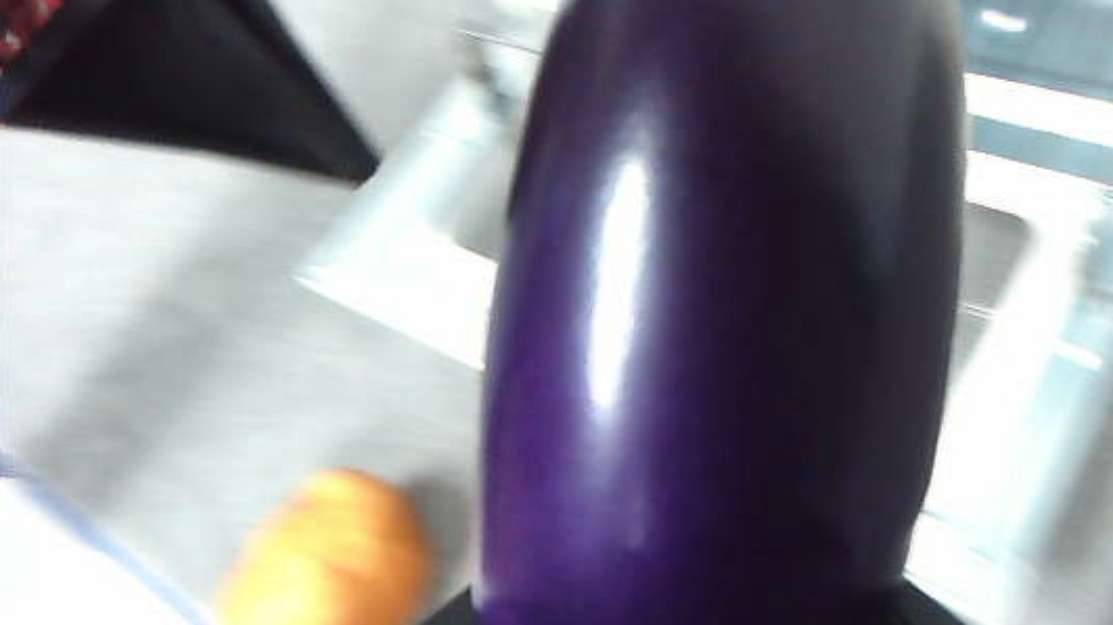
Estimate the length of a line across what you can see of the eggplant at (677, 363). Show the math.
Real size ~ 4.3 cm
Edge pixels: (490, 346), (944, 388)
Apparent size = sqrt((944 - 490)**2 + (388 - 346)**2) = 456 px
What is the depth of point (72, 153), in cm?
56.8
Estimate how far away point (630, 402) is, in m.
0.077
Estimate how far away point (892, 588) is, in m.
0.093
